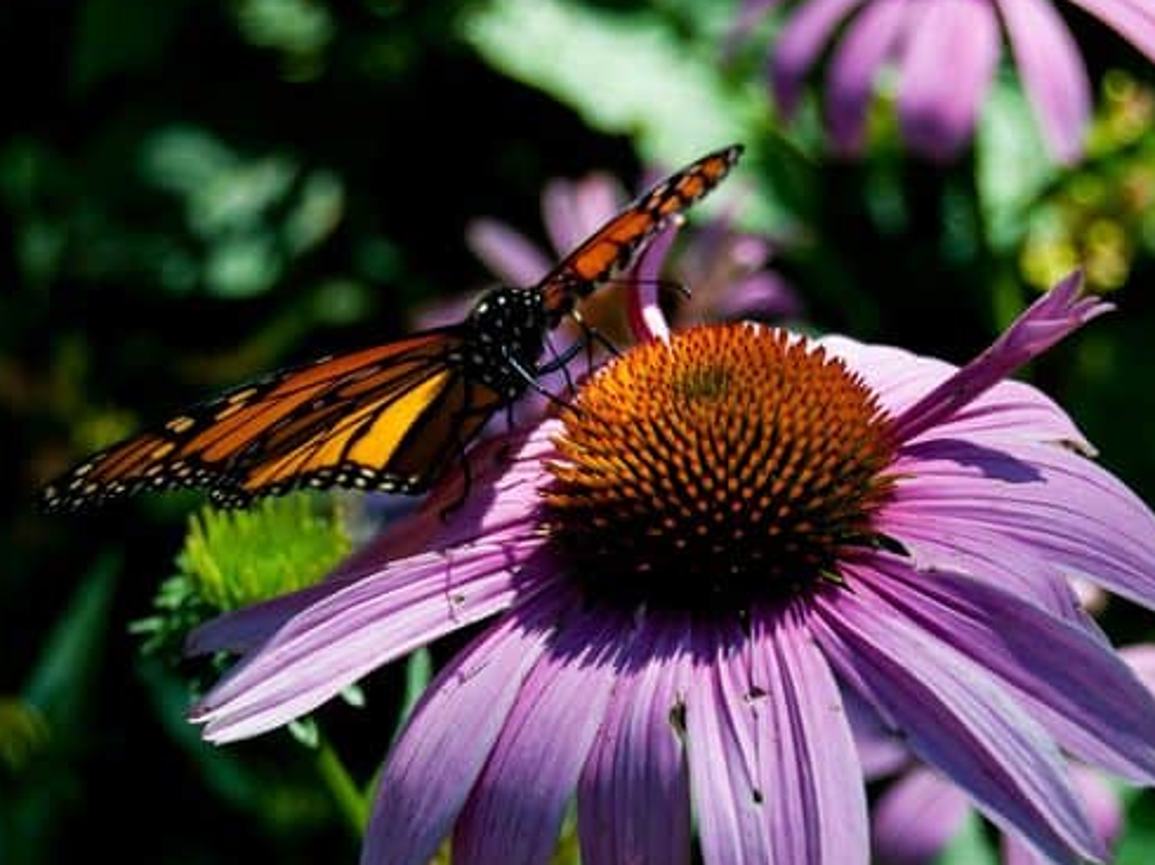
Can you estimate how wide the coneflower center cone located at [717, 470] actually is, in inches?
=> 1.4
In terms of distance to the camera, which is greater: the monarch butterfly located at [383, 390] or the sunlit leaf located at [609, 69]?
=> sunlit leaf
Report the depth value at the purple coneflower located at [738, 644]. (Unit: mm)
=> 286
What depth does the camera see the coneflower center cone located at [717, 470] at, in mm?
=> 295
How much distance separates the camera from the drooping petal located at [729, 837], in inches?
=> 10.3
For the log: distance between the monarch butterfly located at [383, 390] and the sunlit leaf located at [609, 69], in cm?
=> 16.5
